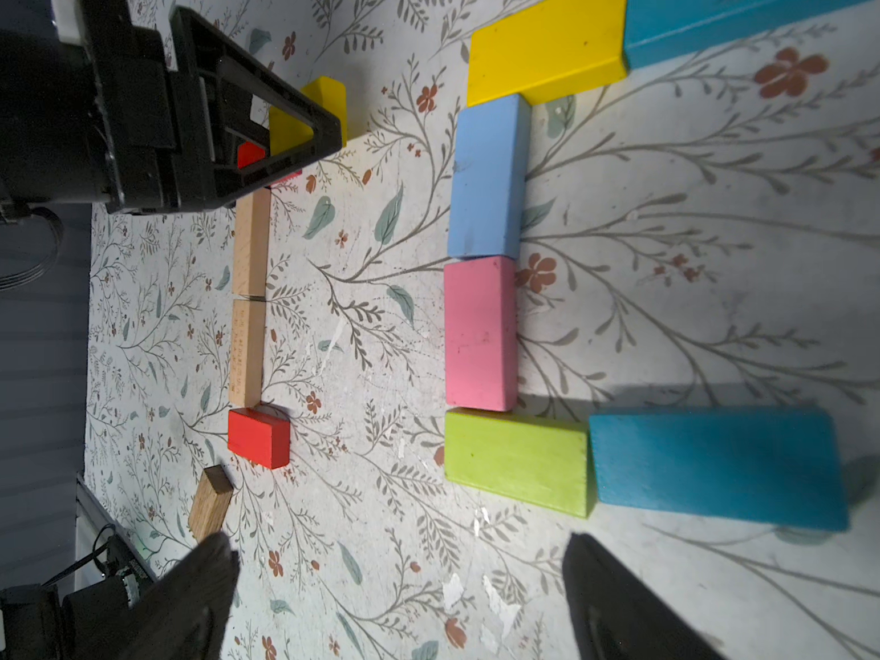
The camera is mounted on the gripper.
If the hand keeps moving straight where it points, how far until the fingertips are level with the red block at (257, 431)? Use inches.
6.0in

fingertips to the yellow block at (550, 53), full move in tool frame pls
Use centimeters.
5.6cm right / 11.3cm up / 11.5cm forward

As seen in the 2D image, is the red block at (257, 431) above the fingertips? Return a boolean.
true

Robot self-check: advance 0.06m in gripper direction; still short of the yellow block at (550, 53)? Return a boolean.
true

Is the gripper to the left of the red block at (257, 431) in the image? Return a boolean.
false

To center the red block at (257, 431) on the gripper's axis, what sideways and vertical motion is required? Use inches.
4.1in left / 3.6in down

